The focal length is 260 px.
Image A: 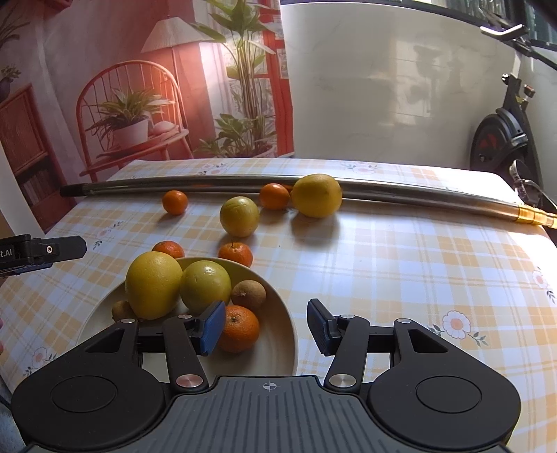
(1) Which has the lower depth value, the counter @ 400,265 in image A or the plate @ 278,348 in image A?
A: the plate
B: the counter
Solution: A
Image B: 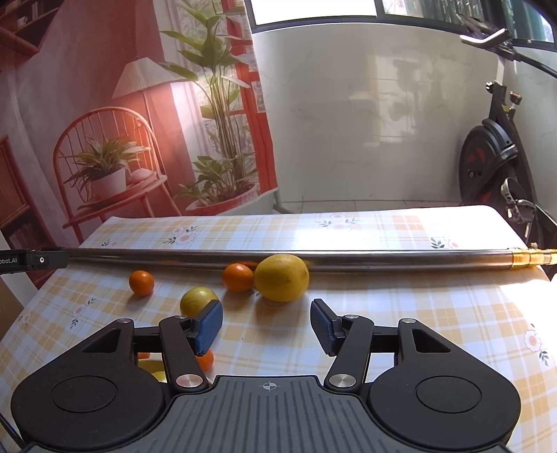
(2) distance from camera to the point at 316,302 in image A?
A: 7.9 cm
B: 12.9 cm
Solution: B
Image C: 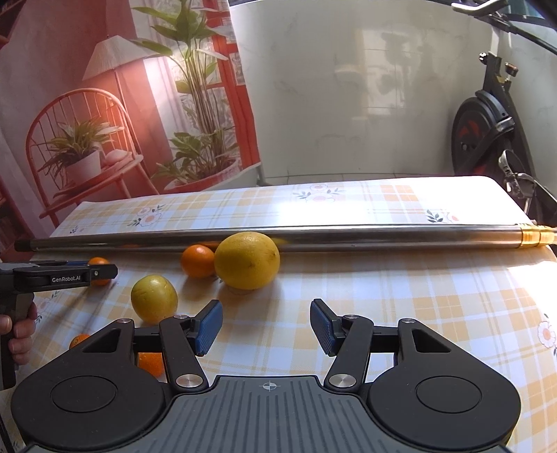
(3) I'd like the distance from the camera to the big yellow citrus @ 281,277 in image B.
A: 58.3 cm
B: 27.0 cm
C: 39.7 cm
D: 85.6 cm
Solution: B
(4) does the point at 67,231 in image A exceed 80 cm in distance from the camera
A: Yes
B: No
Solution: B
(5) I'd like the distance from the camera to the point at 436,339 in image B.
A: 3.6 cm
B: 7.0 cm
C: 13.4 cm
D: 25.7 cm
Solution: B
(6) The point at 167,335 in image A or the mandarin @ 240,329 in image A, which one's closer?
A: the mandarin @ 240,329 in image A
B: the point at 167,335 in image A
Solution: B
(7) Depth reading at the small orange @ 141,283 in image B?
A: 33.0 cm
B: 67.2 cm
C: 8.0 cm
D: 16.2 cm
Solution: A
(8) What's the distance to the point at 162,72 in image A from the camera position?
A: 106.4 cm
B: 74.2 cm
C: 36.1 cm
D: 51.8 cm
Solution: B
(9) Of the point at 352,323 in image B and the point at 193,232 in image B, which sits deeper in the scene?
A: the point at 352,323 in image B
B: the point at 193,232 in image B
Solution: B
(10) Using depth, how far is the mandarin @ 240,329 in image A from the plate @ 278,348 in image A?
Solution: 3.3 cm
